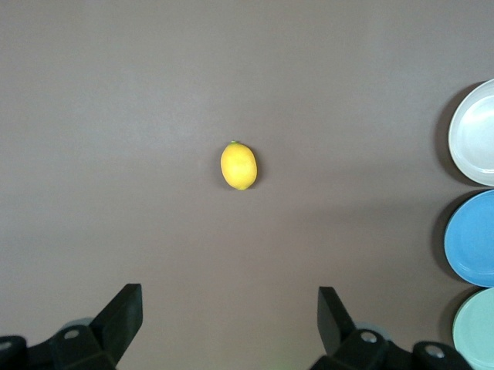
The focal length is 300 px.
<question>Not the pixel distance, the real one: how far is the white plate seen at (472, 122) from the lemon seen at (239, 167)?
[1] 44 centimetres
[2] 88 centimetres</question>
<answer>1</answer>
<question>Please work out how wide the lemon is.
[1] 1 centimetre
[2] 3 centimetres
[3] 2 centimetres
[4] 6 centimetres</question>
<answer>4</answer>
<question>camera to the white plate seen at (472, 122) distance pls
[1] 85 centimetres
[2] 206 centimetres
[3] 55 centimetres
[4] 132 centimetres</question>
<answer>3</answer>
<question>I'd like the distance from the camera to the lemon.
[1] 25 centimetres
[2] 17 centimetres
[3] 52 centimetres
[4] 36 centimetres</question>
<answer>3</answer>
